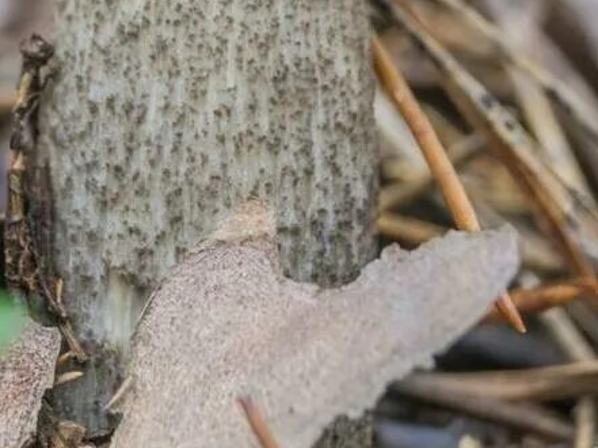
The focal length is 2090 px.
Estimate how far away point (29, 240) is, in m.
0.228
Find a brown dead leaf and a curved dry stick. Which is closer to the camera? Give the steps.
Brown dead leaf: at (293, 337), depth ≈ 20.1 cm
Curved dry stick: at (434, 162), depth ≈ 24.4 cm
Comparison: 20.1 < 24.4
Answer: brown dead leaf
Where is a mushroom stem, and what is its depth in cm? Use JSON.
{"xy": [206, 61], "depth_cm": 22.3}
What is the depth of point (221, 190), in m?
0.222
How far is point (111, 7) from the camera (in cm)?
22.6
